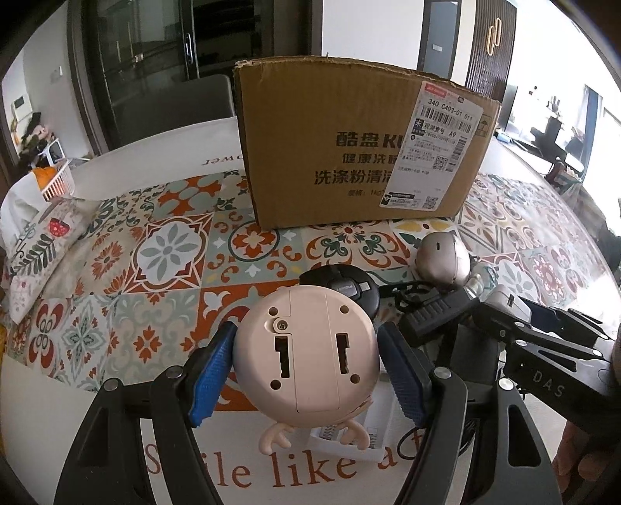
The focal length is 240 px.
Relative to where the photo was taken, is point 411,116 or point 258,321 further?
point 411,116

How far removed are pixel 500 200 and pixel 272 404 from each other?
0.43 meters

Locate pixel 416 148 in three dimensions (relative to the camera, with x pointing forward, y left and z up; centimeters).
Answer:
(16.6, -9.0, 9.6)

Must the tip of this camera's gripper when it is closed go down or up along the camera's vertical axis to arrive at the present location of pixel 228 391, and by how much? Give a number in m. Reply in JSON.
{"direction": "down", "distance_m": 0.052}

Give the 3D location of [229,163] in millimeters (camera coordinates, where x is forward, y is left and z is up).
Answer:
(325, 119, 153)

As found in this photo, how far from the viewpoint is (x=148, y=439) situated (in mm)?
107

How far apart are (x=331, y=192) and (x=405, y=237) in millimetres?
92

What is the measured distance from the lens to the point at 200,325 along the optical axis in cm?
16.9

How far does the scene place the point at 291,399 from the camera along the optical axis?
0.08 meters

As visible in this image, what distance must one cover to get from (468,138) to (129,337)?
34.6 centimetres

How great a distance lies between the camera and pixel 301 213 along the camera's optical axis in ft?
0.70

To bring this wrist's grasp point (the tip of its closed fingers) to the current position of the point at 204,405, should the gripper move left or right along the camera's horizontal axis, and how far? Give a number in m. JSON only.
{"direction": "left", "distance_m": 0.036}

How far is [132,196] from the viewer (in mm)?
284

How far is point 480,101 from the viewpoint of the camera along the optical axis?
0.413 ft

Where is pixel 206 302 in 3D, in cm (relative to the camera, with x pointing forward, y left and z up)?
(18.2, 8.3, -3.1)

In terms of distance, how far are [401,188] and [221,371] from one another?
201mm

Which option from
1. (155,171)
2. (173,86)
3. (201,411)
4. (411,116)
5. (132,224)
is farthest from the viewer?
(173,86)

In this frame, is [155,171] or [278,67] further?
[155,171]

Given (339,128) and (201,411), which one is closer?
(201,411)

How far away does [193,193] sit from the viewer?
0.910 feet

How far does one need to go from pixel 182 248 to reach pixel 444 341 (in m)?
0.25

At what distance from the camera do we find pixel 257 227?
23.5 cm

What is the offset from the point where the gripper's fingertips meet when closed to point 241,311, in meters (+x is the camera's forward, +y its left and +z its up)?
(0.047, 0.051, -0.002)

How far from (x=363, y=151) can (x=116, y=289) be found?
0.26 meters

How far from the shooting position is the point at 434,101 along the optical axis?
0.13 metres

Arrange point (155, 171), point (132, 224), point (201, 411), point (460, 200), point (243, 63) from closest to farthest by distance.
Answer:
1. point (201, 411)
2. point (243, 63)
3. point (460, 200)
4. point (132, 224)
5. point (155, 171)

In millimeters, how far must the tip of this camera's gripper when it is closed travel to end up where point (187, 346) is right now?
99
